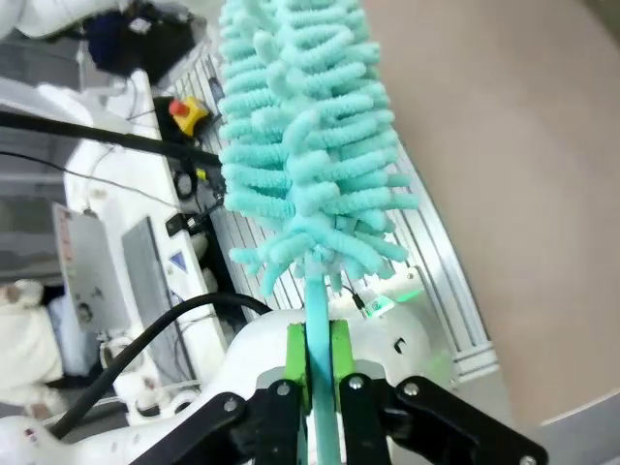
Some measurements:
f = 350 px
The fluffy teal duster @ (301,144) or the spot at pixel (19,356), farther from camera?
the spot at pixel (19,356)
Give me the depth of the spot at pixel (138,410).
about 86.5 cm
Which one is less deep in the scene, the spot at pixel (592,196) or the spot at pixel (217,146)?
the spot at pixel (592,196)
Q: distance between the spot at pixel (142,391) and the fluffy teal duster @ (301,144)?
about 99.0 cm
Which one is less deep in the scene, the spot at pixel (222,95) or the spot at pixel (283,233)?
the spot at pixel (283,233)
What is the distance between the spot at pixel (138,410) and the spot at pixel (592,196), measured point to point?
about 117.1 cm
